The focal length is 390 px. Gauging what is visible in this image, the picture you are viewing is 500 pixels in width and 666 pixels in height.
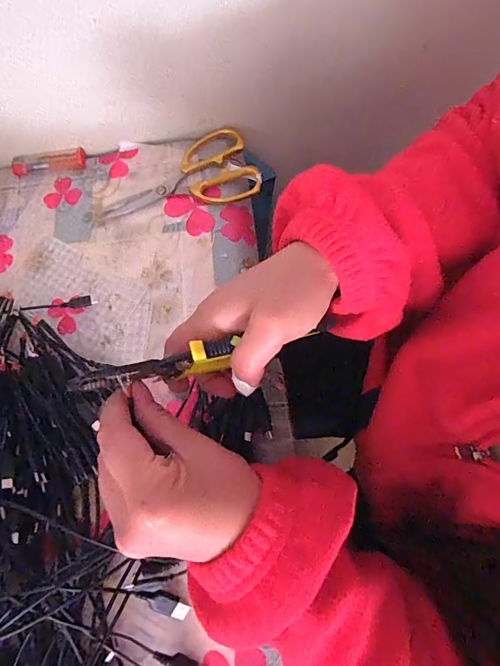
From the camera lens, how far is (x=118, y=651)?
29.4 cm

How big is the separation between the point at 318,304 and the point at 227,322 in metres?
0.055

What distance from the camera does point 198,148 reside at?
445mm

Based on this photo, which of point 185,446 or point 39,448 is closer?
point 185,446

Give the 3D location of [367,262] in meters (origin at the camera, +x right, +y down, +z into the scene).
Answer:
(0.069, -0.041, 0.232)

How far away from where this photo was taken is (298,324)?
22.5 centimetres

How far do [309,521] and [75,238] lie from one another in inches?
14.80

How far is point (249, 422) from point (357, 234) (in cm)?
18.9

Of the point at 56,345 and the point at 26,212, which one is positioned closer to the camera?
the point at 56,345

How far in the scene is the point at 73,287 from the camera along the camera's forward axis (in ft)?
1.357

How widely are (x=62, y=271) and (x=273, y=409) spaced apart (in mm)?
269

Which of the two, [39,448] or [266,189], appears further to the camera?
[266,189]

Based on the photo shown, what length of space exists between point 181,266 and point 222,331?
192 millimetres

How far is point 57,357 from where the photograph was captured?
1.191 ft

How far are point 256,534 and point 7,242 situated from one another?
415 mm

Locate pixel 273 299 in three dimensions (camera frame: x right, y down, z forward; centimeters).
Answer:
(1.4, -2.0, 23.1)

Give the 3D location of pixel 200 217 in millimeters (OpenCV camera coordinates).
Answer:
(-54, -126, 428)

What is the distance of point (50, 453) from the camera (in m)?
0.326

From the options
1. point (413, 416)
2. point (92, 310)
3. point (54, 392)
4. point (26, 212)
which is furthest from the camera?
point (26, 212)

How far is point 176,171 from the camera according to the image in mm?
440

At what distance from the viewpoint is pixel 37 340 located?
14.15 inches

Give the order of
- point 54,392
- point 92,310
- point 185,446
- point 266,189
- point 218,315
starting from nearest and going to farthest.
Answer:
1. point 185,446
2. point 218,315
3. point 54,392
4. point 92,310
5. point 266,189

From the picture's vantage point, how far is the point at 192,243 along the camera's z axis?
42.0cm
